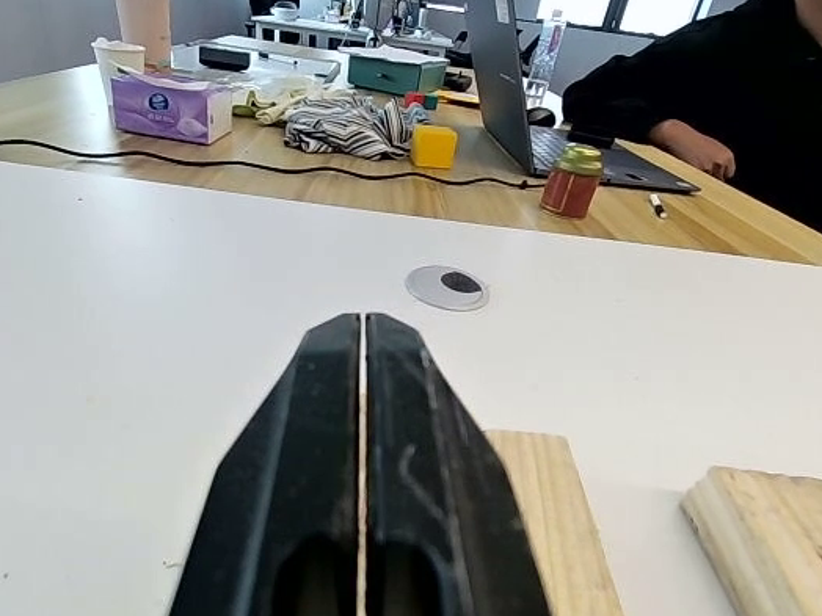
in this photo, which way does the yellow block at [433, 146] have to slide to end up at the small jar at [576, 174]: right or left?
(A) left
(B) right

(B)

For a robot that picked up the small jar at [576, 174], which way would it carry it to reach the teal box at [385, 76], left or right in the frame?
(A) right
(B) left

(B)

So the gripper opens to 2.7cm. Is the small jar at [576, 174] narrow enough for it?
(A) Yes
(B) No

(B)

Seen in the photo, is the striped cloth at [325, 126] positioned left or right of the laptop at [520, 146]?
(A) right
(B) left

(B)

